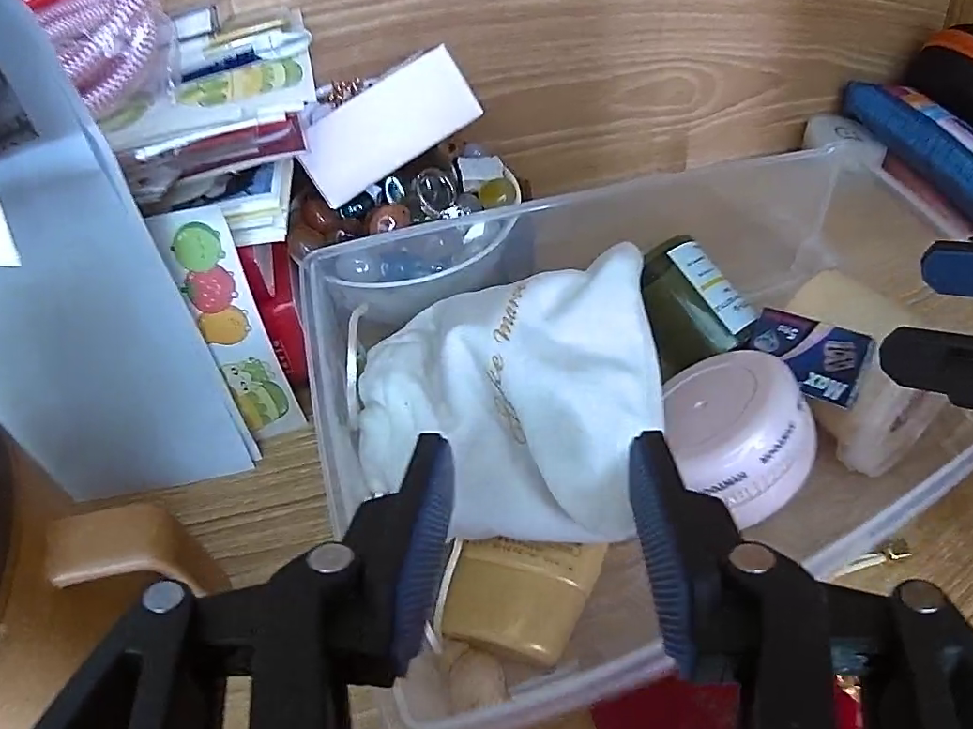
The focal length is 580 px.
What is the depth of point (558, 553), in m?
0.162
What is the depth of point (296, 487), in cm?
20.6
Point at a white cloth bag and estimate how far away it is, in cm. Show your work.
Position in the image: (536, 376)
Opposite edges: (359, 433), (659, 385)
Size in the image = √((659 - 359)² + (433 - 385)²) = 304 px
Real size ≈ 8.6 cm
Depth = focal length · real size / size in the image = 580 · 8.6 / 304 = 16.4 cm
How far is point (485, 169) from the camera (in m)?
0.259
